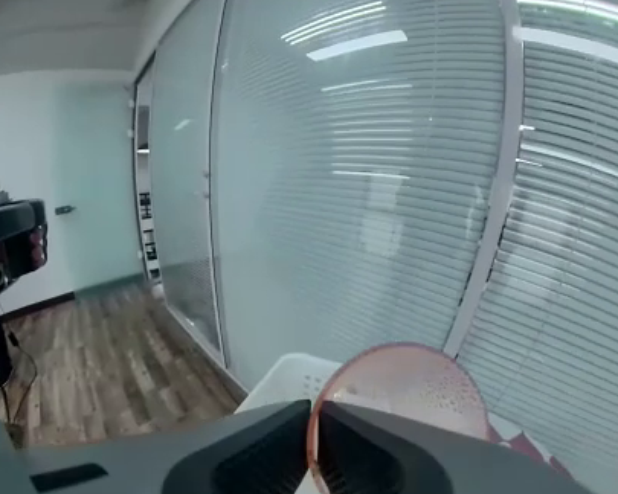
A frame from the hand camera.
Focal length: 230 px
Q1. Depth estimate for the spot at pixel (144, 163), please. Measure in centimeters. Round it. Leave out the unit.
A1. 246

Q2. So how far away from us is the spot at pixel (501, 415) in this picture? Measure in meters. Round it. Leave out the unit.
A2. 0.38

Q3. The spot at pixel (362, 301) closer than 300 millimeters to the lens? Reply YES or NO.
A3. NO

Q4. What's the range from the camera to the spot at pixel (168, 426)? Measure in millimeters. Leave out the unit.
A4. 943

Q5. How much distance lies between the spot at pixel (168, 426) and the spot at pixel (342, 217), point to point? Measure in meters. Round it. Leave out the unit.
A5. 1.43

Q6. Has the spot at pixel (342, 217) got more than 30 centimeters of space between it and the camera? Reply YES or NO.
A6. YES

